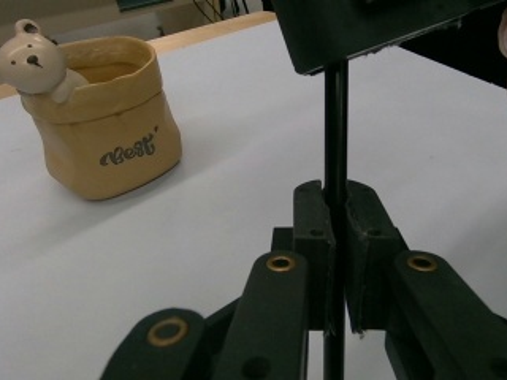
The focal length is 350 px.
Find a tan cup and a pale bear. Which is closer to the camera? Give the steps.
Tan cup: at (108, 132), depth ~ 19.5 cm
Pale bear: at (29, 67), depth ~ 15.6 cm
Comparison: 15.6 < 19.5
Closer to the camera: pale bear
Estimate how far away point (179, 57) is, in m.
0.38
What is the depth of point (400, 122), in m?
0.29
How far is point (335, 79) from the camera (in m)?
0.07
